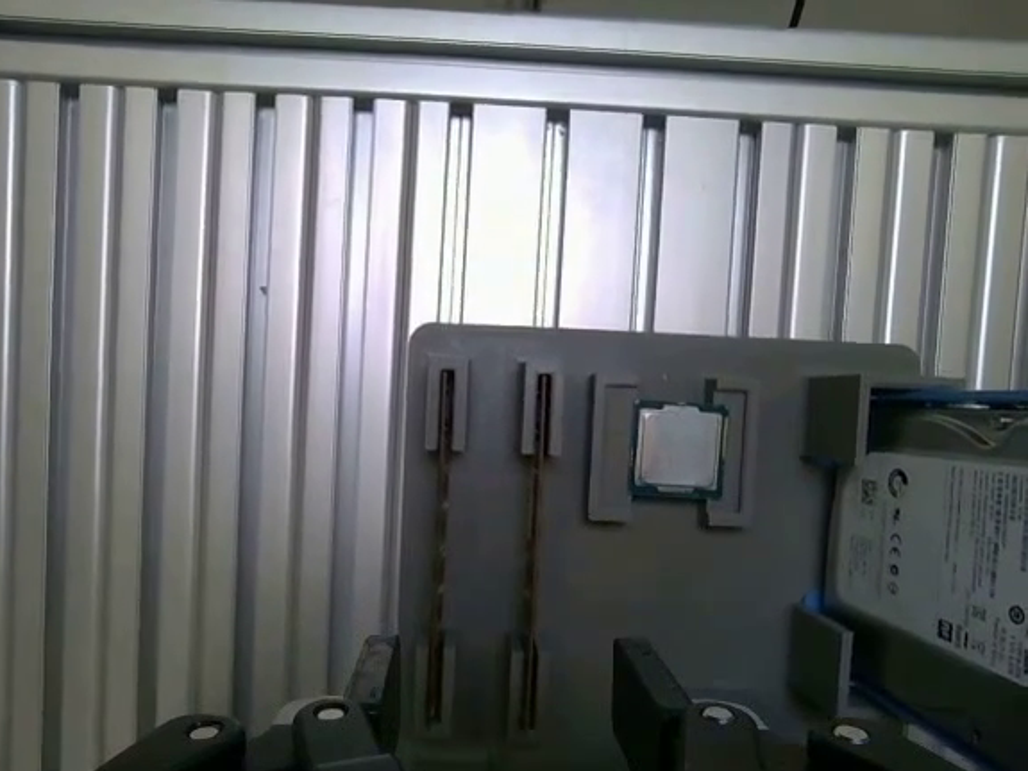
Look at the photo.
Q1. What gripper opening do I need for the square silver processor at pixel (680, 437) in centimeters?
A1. 3.3 centimeters

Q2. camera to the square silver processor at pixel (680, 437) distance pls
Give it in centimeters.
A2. 27.1 centimeters

